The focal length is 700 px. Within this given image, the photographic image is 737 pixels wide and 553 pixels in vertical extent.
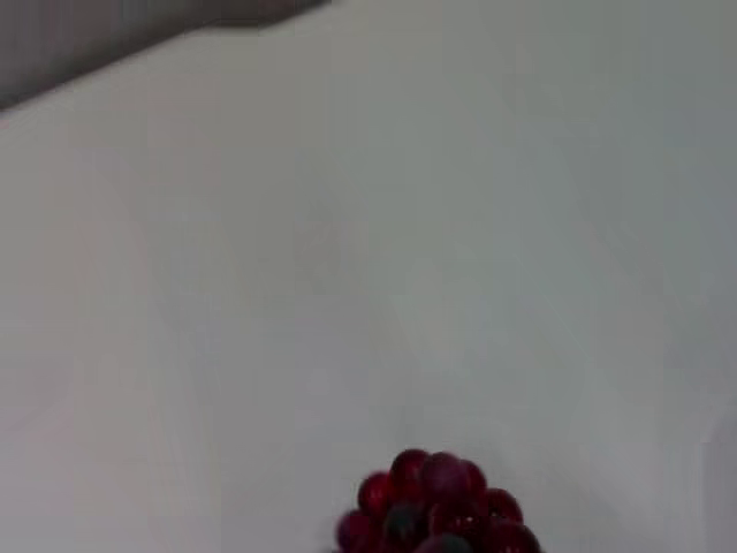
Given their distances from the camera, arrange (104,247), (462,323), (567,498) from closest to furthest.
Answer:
(567,498) → (462,323) → (104,247)

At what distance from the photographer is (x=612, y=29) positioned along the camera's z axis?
42.0 cm

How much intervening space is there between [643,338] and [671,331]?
0.046 feet

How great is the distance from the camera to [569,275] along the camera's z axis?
34.8 centimetres

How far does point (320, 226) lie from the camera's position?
379 millimetres

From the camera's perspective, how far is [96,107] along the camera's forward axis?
434 millimetres

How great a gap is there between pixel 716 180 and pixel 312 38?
246 mm

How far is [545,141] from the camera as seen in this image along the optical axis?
0.387 meters

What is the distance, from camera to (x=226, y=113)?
42.1cm

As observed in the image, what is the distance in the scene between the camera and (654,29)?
1.363 feet

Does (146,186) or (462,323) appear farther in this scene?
(146,186)

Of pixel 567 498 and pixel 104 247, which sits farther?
pixel 104 247

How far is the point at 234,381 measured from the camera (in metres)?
0.346

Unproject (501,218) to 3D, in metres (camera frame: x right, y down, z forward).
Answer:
(0.074, -0.032, 0.367)

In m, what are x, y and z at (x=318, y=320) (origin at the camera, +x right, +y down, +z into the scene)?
(-0.021, 0.021, 0.351)

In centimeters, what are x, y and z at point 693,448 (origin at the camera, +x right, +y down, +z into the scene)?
(14.4, 7.3, 30.7)

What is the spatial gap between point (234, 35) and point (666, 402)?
330mm

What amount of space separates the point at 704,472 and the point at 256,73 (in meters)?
0.324

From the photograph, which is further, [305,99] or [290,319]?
[305,99]

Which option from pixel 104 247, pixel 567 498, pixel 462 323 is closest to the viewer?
pixel 567 498

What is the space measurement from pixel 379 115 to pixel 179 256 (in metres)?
0.139

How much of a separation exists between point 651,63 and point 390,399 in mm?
247

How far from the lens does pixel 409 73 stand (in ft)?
1.372
